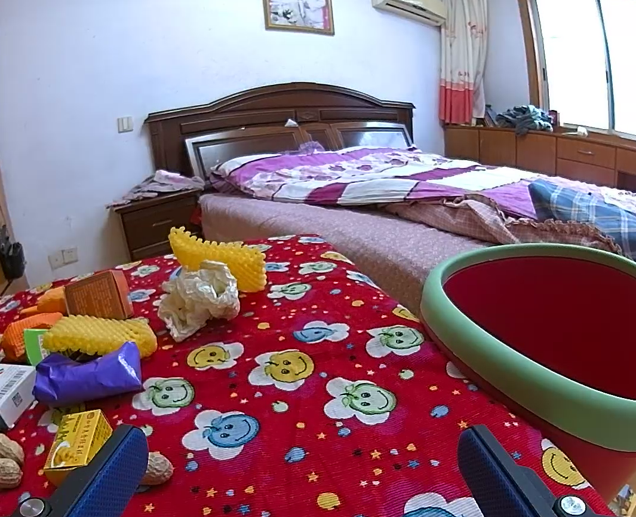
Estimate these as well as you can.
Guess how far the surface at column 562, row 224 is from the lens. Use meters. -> 0.560 m
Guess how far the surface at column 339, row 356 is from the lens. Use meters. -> 0.218 m
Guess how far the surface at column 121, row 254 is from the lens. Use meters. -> 1.953 m
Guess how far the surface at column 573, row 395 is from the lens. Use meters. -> 0.136 m
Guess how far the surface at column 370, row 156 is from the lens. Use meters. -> 2.219 m
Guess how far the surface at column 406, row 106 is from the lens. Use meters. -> 2.928 m
